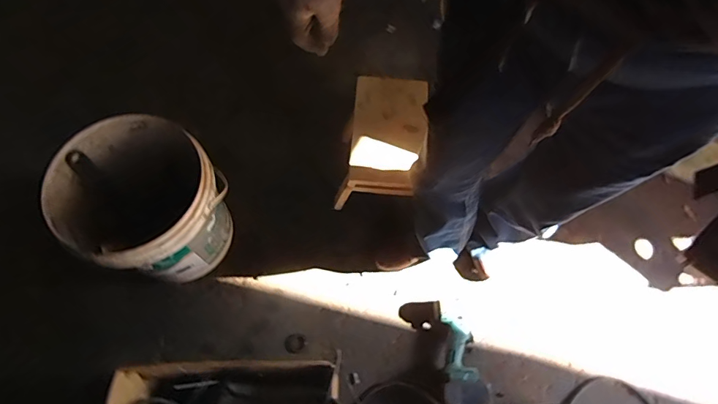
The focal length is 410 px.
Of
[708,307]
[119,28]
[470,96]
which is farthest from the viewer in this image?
[119,28]

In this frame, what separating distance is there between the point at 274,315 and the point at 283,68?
0.713 m

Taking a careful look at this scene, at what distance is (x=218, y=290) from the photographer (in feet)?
3.475

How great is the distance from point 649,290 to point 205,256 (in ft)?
3.816

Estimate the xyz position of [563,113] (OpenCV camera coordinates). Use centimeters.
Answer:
(21.4, -9.2, 43.5)

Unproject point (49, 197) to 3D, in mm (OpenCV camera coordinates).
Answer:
(-588, -9, 787)

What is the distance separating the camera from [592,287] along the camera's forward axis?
3.654 feet

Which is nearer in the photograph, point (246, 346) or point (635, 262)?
point (246, 346)

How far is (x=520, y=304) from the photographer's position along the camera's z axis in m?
1.077

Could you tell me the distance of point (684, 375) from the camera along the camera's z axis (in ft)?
3.430

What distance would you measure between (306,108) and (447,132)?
778 mm

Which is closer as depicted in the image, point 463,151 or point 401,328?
point 463,151

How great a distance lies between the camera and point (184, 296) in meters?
1.052

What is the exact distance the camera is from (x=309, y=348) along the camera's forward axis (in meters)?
0.997

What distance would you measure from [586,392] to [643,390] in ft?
0.495

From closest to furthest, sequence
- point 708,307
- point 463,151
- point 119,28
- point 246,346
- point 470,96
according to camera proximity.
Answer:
point 470,96, point 463,151, point 246,346, point 708,307, point 119,28

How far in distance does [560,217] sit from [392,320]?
1.727 feet

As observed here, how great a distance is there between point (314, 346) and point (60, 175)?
65.1 cm

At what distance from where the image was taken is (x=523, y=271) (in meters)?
1.098

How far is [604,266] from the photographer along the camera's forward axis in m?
1.129

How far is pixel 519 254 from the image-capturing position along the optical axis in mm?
1101

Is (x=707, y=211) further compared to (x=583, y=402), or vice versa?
(x=707, y=211)

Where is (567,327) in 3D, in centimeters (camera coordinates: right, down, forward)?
(54.0, 32.4, 107.2)
